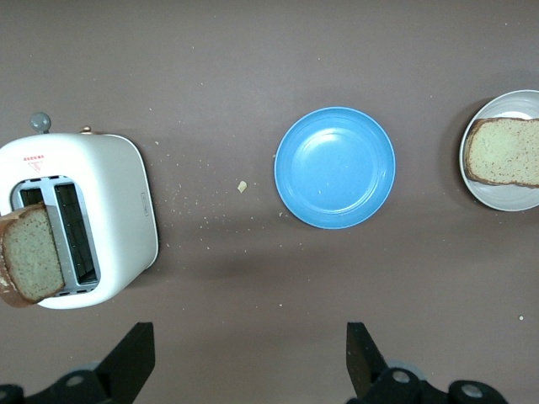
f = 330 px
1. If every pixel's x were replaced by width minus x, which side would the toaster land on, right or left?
Right.
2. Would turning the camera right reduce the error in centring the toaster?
No.
